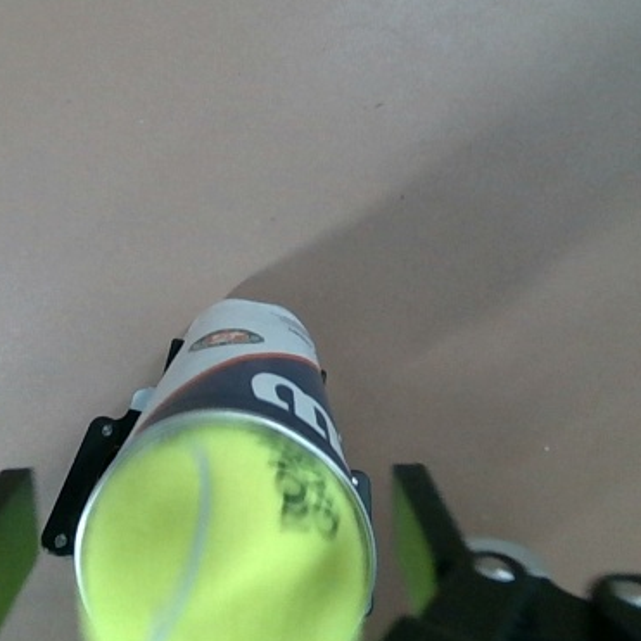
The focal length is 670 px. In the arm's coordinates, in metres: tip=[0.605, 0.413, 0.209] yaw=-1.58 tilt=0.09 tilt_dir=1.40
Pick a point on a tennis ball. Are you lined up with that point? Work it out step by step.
Tennis ball: pixel (225, 548)
Where the gripper would land: (213, 482)
Gap right in the image: about 0.005 m
Gap up in the image: about -0.008 m
Image right, in the arm's axes = (cos(yaw), sin(yaw)) = (cos(-1.58), sin(-1.58)) = (-0.009, -1.000)
Image up, in the arm's axes = (-sin(yaw), cos(yaw)) = (1.000, -0.009)
Move = gap right * image right + gap up * image up = 0.005 * (-0.009, -1.000) + (-0.008) * (1.000, -0.009) = (-0.008, -0.005) m
Goal = tip + move = (0.605, 0.413) + (-0.008, -0.005) = (0.597, 0.408) m
Length of the move = sqrt((-0.008)^2 + (-0.005)^2) = 0.009 m
Lined up (within 0.02 m)? 0.009 < 0.02, so yes
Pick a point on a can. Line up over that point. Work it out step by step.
Can: pixel (258, 401)
Where the gripper would land: (213, 482)
Gap right in the image: about 0.009 m
Gap up in the image: about 0.010 m
Image right, in the arm's axes = (cos(yaw), sin(yaw)) = (cos(-1.58), sin(-1.58)) = (-0.009, -1.000)
Image up, in the arm's axes = (-sin(yaw), cos(yaw)) = (1.000, -0.009)
Move = gap right * image right + gap up * image up = 0.009 * (-0.009, -1.000) + 0.010 * (1.000, -0.009) = (0.010, -0.009) m
Goal = tip + move = (0.605, 0.413) + (0.010, -0.009) = (0.615, 0.404) m
Length of the move = sqrt(0.010^2 + (-0.009)^2) = 0.013 m
Lined up before moving (within 0.02 m)? 0.013 < 0.02, so yes
